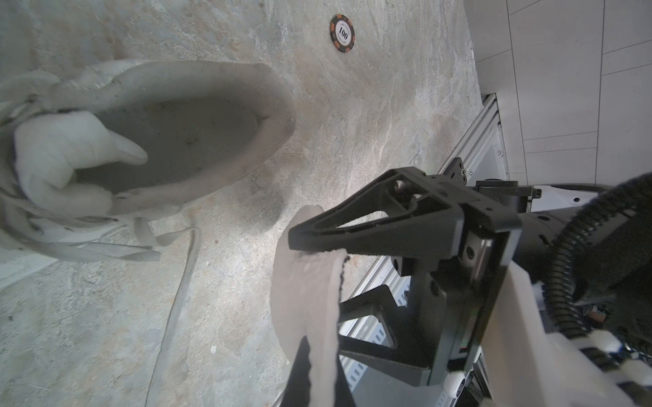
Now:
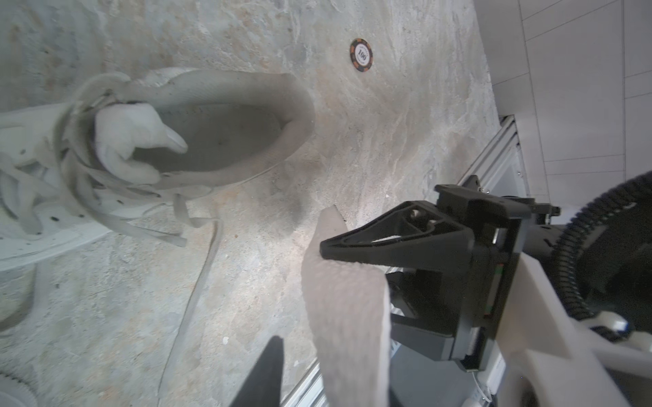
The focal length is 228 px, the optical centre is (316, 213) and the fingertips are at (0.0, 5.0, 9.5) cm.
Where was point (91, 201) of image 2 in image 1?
[30, 233]
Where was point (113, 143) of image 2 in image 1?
[40, 170]
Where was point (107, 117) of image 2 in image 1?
[30, 136]
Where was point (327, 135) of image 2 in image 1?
[309, 124]
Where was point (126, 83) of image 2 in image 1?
[54, 87]
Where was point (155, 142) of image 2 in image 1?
[101, 158]
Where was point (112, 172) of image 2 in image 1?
[44, 208]
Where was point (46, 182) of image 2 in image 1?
out of view
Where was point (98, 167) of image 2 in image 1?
[26, 199]
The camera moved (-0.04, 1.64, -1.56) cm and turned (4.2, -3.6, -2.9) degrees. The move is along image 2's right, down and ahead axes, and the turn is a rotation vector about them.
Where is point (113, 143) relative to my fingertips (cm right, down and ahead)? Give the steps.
Same point in image 1: (40, 170)
Lens distortion: small
Without the rotation = (40, 170) rotated by (-4.2, 3.6, 2.9) degrees = (78, 177)
Shift in x = 78 − 113 = -35 px
Pixels from centre = 78 − 316 = -238 px
Depth = (focal length × move right − pixels from centre × move ahead) / shift = (228 × (-0.04) − (-238) × (-1.56)) / (-35) = (-9.12 − 371.28) / (-35) = -380.4 / (-35) = 10.9 cm
Right of the camera = (x − centre x) × depth / focal length = (113 − 316) × 10.9 / 228 = -9.7 cm
Down from the camera = (y − centre y) × depth / focal length = (143 − 213) × 10.9 / 228 = -3.3 cm
Offset = (right, down, depth) − fingertips = (-9.7, -3.3, 10.9) − (0.0, 5.0, 9.5) = (-9.7, -8.3, 1.4) cm
Is that point where the fingertips would close? no
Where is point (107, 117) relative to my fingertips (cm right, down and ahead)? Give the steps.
Same point in image 1: (30, 136)
Lens distortion: small
Without the rotation = (30, 136) rotated by (-4.2, 3.6, 2.9) degrees = (73, 146)
Shift in x = 73 − 107 = -34 px
Pixels from centre = 73 − 316 = -243 px
Depth = (focal length × move right − pixels from centre × move ahead) / shift = (228 × (-0.04) − (-243) × (-1.56)) / (-34) = (-9.12 − 379.08) / (-34) = -388.2 / (-34) = 11.4 cm
Right of the camera ≈ -10.4 cm
Down from the camera ≈ -4.6 cm
Offset = (right, down, depth) − fingertips = (-10.4, -4.6, 11.4) − (0.0, 5.0, 9.5) = (-10.4, -9.6, 1.9) cm
Is that point where the fingertips would close? no
